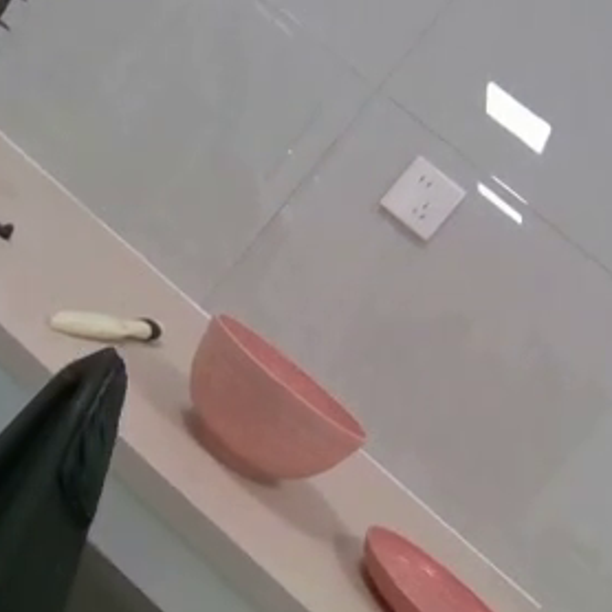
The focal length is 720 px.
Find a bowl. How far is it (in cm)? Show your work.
Position in the image: (271, 412)
Edge pixels: (195, 360), (329, 467)
Size in the image = √((329 − 195)² + (467 − 360)²) = 171 px
True size ≈ 11.8 cm
Distance from the camera = focal length × true size / size in the image = 720 × 11.8 / 171 = 49.7 cm
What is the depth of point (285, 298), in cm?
94.9
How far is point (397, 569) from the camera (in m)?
0.524
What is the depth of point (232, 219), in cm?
96.2
